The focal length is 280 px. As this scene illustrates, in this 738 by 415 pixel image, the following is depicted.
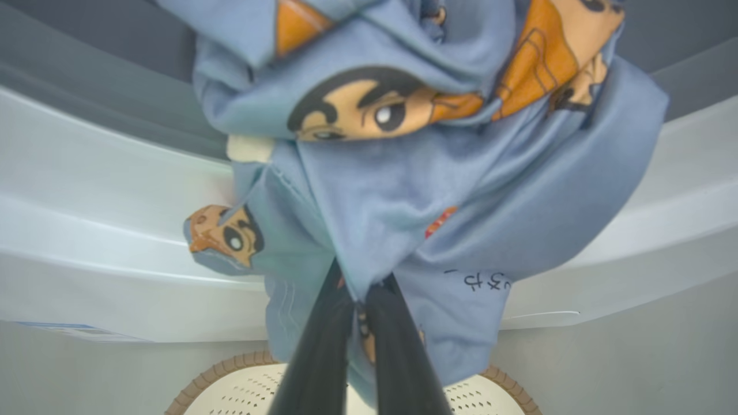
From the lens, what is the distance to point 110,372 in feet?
1.089

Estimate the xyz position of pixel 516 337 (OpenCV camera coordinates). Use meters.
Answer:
(0.199, 0.184, 0.376)

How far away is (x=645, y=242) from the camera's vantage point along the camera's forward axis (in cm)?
14.3

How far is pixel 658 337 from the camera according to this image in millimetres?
385

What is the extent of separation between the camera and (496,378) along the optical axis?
22.4cm

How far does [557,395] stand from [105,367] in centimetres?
56.9

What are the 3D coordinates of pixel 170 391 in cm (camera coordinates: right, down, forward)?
(-24.3, 23.3, 33.0)

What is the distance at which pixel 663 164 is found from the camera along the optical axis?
0.389 ft

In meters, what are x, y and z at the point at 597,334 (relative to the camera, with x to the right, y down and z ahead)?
(0.320, 0.187, 0.384)

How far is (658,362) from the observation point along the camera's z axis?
36.5 centimetres

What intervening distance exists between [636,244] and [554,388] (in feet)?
1.003

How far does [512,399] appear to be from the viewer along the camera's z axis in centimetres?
21.9

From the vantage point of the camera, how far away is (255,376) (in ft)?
0.793

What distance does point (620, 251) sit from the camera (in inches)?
5.83
